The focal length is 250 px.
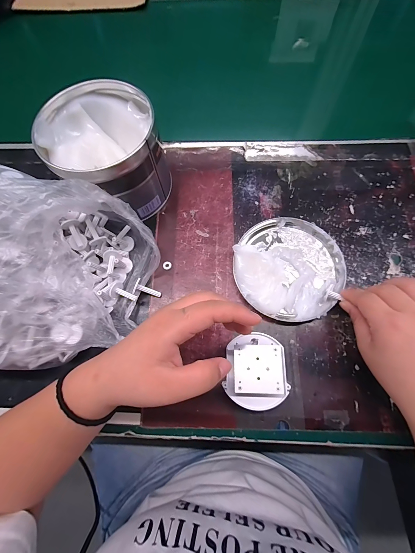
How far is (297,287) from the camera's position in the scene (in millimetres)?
289

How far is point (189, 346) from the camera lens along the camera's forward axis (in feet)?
0.910

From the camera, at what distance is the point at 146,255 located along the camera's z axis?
300 mm

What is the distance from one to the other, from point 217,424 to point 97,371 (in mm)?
142

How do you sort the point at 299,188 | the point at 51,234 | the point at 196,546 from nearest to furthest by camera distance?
the point at 196,546 < the point at 51,234 < the point at 299,188

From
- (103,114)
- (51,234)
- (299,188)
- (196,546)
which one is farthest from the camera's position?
(299,188)

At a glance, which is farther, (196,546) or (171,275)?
(171,275)

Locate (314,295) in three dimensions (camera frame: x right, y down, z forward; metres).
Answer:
(0.124, 0.022, 0.286)

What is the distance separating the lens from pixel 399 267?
0.296 metres

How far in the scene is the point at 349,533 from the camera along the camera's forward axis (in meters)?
0.365

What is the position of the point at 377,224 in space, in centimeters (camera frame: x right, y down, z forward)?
(22.0, -6.8, 31.8)

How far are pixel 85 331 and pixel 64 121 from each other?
243 mm

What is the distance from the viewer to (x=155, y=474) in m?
0.372

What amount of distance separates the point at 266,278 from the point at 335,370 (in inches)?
4.79

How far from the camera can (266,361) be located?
0.754ft

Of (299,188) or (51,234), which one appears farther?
(299,188)

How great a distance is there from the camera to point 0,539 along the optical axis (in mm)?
188

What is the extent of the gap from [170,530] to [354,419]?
0.198 m

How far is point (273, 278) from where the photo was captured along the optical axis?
0.919ft

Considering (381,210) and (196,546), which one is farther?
(381,210)

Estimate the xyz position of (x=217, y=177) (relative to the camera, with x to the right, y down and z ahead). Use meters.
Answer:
(0.014, -0.142, 0.351)

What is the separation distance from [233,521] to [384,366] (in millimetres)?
199

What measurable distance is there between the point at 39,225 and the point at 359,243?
1.198 ft
